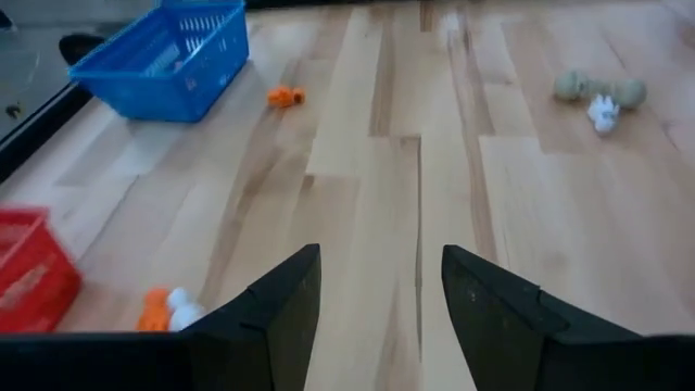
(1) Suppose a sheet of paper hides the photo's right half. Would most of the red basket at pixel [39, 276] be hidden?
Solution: No.
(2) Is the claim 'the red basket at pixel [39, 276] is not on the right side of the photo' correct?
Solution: Yes.
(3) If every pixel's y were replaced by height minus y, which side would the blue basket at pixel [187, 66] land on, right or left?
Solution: Left.
